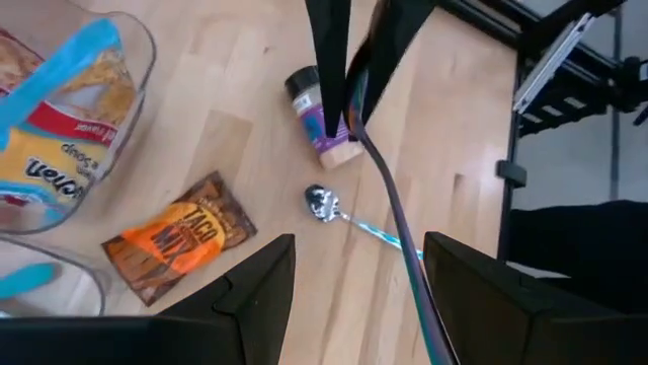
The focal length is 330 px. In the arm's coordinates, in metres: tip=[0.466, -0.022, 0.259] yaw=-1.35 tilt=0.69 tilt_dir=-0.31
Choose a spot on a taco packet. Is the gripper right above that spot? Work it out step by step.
Taco packet: at (180, 235)
Where the gripper would land: (243, 256)
Error right in the picture ≈ -0.062 m
Error up in the picture ≈ 0.018 m
Picture right, in the arm's axes = (cos(yaw), sin(yaw)) = (cos(-1.35), sin(-1.35)) = (0.219, -0.976)
Picture up, in the arm's axes = (-sin(yaw), cos(yaw)) = (0.976, 0.219)
Move = error right · picture right + error up · picture up = -0.062 · (0.219, -0.976) + 0.018 · (0.976, 0.219) = (0.004, 0.064) m
Goal = tip + move = (0.466, -0.022) + (0.004, 0.064) = (0.470, 0.042) m
Length of the move = √(0.004² + 0.064²) = 0.064 m
Lined up (within 0.02 m)? 0.064 ≥ 0.02, so no
